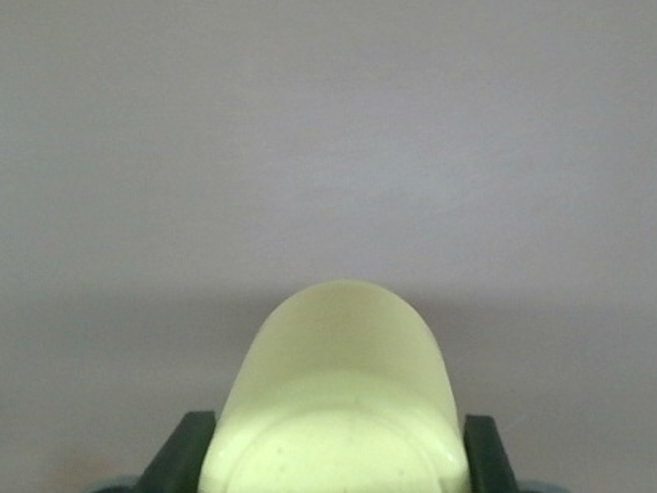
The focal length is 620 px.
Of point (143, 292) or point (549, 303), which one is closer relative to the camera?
point (549, 303)

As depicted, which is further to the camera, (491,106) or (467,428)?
(491,106)

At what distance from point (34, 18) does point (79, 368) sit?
19.2cm

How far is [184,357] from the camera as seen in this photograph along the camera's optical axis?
341mm

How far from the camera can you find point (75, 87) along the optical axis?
34.5 cm

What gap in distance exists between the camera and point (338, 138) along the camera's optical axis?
0.332m

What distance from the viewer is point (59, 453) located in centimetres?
34.8

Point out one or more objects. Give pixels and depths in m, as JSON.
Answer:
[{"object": "cup", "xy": [331, 455], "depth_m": 0.124}]

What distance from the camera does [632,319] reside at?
318mm

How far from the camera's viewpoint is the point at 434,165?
32.7 cm

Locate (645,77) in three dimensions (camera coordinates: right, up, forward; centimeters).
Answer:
(17.1, 9.1, 31.5)

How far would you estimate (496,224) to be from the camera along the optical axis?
12.76 inches

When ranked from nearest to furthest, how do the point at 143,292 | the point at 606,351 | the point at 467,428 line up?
the point at 467,428 → the point at 606,351 → the point at 143,292

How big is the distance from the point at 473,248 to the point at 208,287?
143 millimetres

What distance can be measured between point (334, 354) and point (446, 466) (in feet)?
0.112

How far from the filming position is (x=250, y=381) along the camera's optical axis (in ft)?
0.464

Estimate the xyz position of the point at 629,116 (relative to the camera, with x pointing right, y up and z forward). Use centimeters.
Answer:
(16.2, 7.0, 31.6)

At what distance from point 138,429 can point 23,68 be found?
20.6 cm
